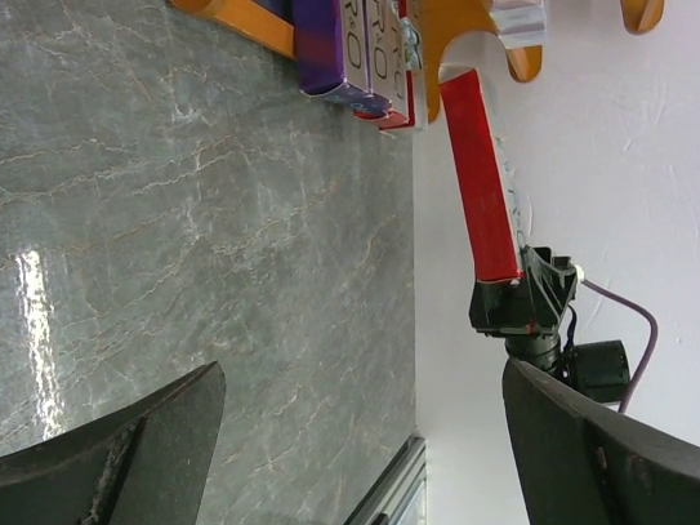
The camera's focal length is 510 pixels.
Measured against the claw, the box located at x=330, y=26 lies left.
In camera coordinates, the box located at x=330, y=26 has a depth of 35.7 cm.
